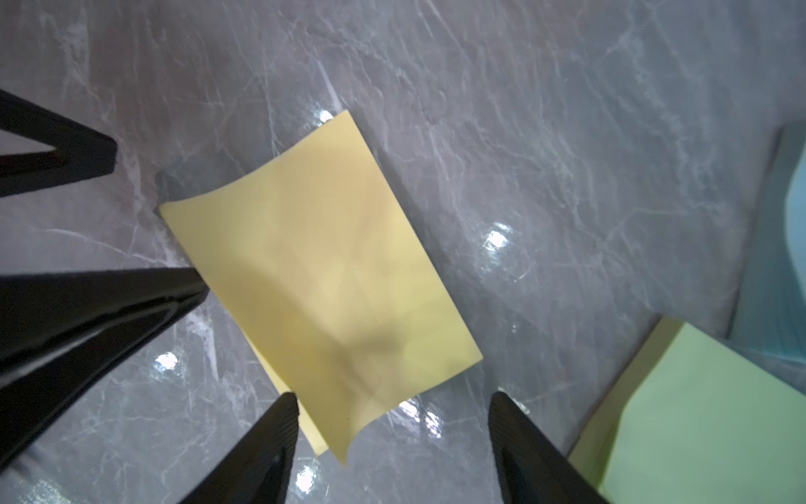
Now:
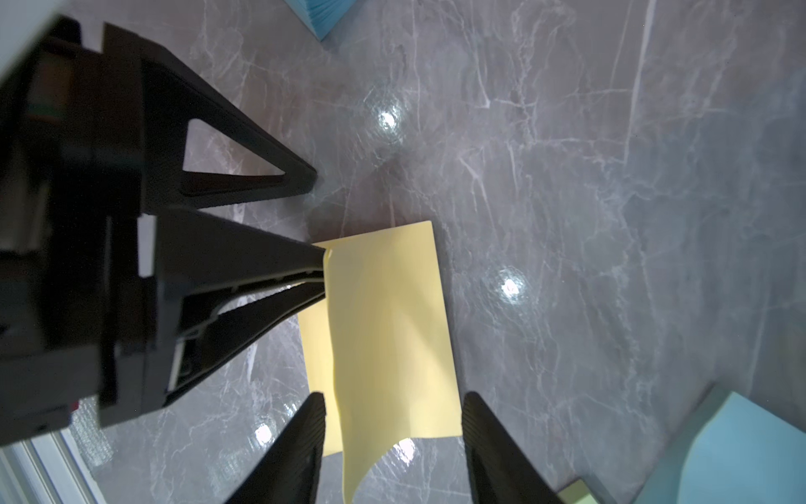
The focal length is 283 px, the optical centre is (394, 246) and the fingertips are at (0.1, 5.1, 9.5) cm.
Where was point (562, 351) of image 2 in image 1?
[592, 168]
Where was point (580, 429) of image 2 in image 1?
[643, 254]
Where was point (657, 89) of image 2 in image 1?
out of view
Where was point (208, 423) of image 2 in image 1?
[184, 455]
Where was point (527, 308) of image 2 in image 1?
[531, 130]
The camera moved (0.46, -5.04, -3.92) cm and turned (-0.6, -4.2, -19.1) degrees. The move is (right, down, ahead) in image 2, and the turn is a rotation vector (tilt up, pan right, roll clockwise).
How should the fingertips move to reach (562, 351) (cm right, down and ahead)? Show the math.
Same point in image 1: (592, 168)
Lens distortion: small, but non-square pixels can throw off triangulation
Depth ≈ 14.1 cm
Right of the camera ≈ 8.4 cm
Down from the camera ≈ 4.9 cm
From the fingertips = (right, down, depth) - fingertips = (8.4, 4.9, 14.1) - (0.1, 5.1, 9.5) = (8.3, -0.2, 4.6) cm
Would the fingertips close on that exact spot? no
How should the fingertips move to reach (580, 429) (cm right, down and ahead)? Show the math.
Same point in image 1: (643, 254)
Lens distortion: small, but non-square pixels can throw off triangulation
Depth ≈ 14.0 cm
Right of the camera ≈ 9.2 cm
Down from the camera ≈ 8.5 cm
From the fingertips = (right, down, depth) - fingertips = (9.2, 8.5, 14.0) - (0.1, 5.1, 9.5) = (9.1, 3.4, 4.5) cm
Would the fingertips close on that exact spot? no
